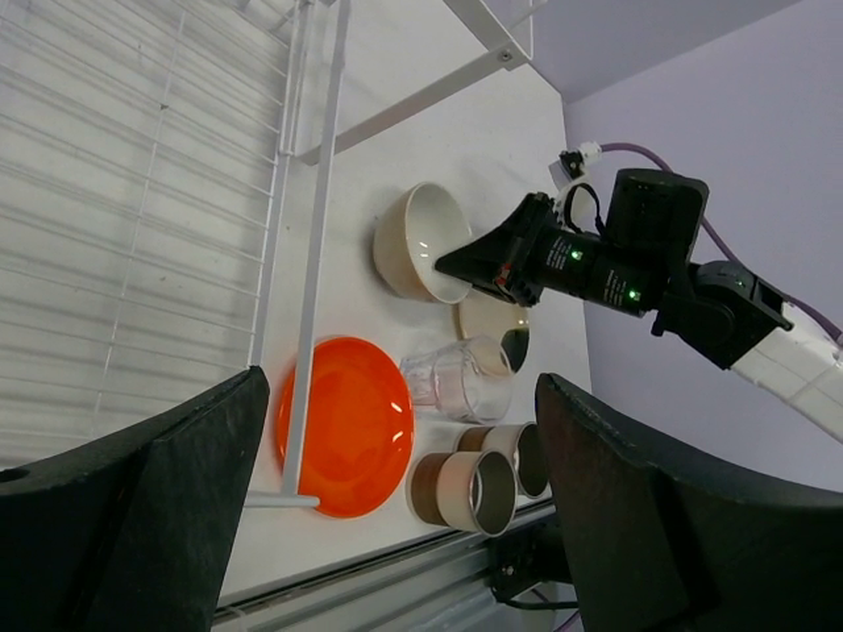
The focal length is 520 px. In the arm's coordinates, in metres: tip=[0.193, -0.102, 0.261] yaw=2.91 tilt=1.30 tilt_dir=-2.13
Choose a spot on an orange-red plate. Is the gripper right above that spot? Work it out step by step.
Orange-red plate: pixel (358, 440)
Spot straight below the gripper: (92, 417)
Offset right in the picture ≈ 0.212 m
Offset up in the picture ≈ -0.005 m
Picture right, in the arm's axes = (cos(yaw), sin(yaw)) = (cos(2.91), sin(2.91)) = (-0.973, 0.230)
Picture up, in the arm's axes = (-sin(yaw), cos(yaw)) = (-0.230, -0.973)
Move = offset right * picture right + offset up * picture up = 0.212 * (-0.973, 0.230) + (-0.005) * (-0.230, -0.973) = (-0.205, 0.054) m
New position = tip + move = (0.193, -0.102) + (-0.205, 0.054) = (-0.012, -0.048) m
Length of the move = sqrt((-0.205)^2 + 0.054^2) = 0.212 m
Lined up (within 0.02 m)? 0.212 >= 0.02, so no
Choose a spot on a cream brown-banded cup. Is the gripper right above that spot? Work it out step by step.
Cream brown-banded cup: pixel (461, 490)
Spot straight below the gripper: (92, 417)
Offset right in the picture ≈ 0.276 m
Offset up in the picture ≈ -0.046 m
Picture right, in the arm's axes = (cos(yaw), sin(yaw)) = (cos(2.91), sin(2.91)) = (-0.973, 0.230)
Picture up, in the arm's axes = (-sin(yaw), cos(yaw)) = (-0.230, -0.973)
Move = offset right * picture right + offset up * picture up = 0.276 * (-0.973, 0.230) + (-0.046) * (-0.230, -0.973) = (-0.258, 0.108) m
New position = tip + move = (0.193, -0.102) + (-0.258, 0.108) = (-0.065, 0.006) m
Length of the move = sqrt((-0.258)^2 + 0.108^2) = 0.280 m
Lined up (within 0.02 m)? 0.280 >= 0.02, so no
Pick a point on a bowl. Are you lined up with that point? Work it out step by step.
Bowl: pixel (423, 227)
Spot straight below the gripper: (92, 417)
Offset right in the picture ≈ 0.265 m
Offset up in the picture ≈ 0.214 m
Picture right, in the arm's axes = (cos(yaw), sin(yaw)) = (cos(2.91), sin(2.91)) = (-0.973, 0.230)
Picture up, in the arm's axes = (-sin(yaw), cos(yaw)) = (-0.230, -0.973)
Move = offset right * picture right + offset up * picture up = 0.265 * (-0.973, 0.230) + 0.214 * (-0.230, -0.973) = (-0.307, -0.147) m
New position = tip + move = (0.193, -0.102) + (-0.307, -0.147) = (-0.114, -0.249) m
Length of the move = sqrt((-0.307)^2 + (-0.147)^2) = 0.340 m
Lined up (within 0.02 m)? 0.340 >= 0.02, so no
